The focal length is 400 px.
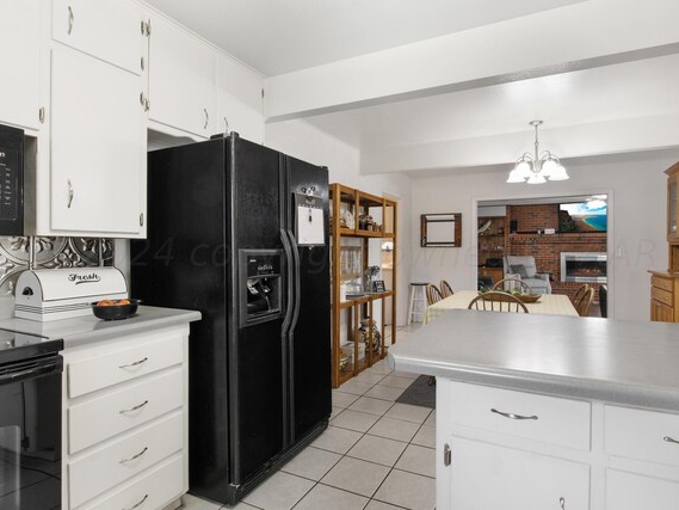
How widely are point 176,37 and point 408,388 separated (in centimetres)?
314

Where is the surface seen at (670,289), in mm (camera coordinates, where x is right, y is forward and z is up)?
(2747, 3262, -288)

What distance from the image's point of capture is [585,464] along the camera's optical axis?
1007 mm

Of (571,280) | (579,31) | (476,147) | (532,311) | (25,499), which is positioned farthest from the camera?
(571,280)

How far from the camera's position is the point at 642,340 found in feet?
4.35

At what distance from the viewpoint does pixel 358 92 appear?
2585 mm

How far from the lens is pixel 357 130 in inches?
166

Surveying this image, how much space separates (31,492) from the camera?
1.34m

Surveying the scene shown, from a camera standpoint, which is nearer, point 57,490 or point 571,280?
point 57,490

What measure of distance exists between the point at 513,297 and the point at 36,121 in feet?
10.3

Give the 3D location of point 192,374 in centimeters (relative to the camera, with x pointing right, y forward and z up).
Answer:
(-74, 204, -60)

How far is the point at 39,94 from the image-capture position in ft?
5.52

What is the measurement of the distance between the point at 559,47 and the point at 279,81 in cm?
178

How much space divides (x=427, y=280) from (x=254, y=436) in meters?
5.21

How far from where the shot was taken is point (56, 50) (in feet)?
5.69

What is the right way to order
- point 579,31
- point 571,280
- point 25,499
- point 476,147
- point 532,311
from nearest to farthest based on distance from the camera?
point 25,499, point 579,31, point 532,311, point 476,147, point 571,280

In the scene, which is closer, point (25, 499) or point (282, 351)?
point (25, 499)

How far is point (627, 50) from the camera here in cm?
193

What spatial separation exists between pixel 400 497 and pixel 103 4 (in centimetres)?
275

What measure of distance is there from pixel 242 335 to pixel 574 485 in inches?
57.5

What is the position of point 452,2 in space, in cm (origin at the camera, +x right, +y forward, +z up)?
(57, 201, 127)

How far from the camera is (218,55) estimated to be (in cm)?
253

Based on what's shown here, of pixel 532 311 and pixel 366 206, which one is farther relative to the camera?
pixel 366 206
